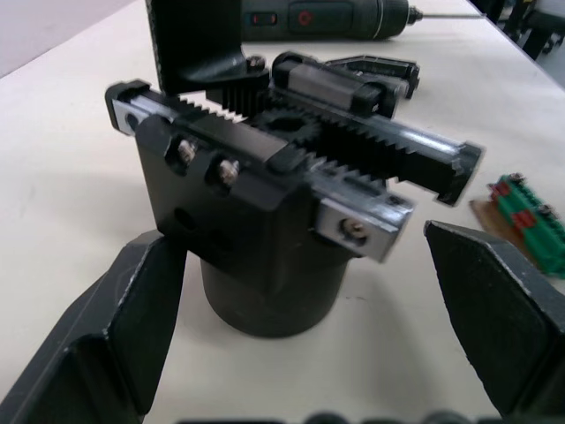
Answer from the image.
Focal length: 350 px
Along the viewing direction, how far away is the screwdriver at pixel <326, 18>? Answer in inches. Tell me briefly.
11.4 inches or so.
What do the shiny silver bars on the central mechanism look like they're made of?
They look like they're made of metal.
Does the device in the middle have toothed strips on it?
Yes, it has dark strips with rows of teeth along them.
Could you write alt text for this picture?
A black and silver mechanical assembly stands on a pale tabletop between two dark gripper fingers, with a handheld tool lying behind it.
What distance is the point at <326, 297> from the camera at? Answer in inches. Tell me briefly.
Looks like 4.0 inches.
